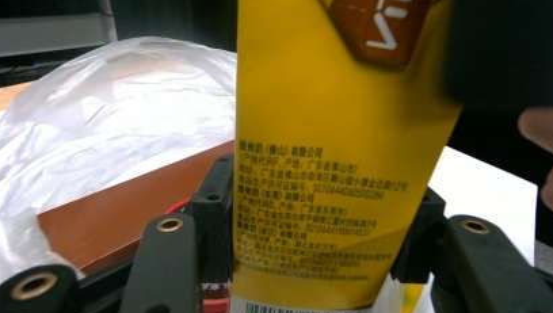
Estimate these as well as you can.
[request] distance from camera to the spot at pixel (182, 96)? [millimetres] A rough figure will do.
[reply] 269
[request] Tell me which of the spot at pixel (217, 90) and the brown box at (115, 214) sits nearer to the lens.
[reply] brown box at (115, 214)
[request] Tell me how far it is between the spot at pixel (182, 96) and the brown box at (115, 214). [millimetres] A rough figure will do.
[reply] 136
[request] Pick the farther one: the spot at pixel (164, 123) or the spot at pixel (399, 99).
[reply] spot at pixel (164, 123)
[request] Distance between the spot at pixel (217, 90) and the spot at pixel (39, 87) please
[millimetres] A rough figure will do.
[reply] 142
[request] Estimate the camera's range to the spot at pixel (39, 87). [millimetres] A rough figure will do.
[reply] 156
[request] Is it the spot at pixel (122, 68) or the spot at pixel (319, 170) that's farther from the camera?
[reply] spot at pixel (122, 68)
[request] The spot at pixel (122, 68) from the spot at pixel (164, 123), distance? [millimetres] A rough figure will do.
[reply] 75
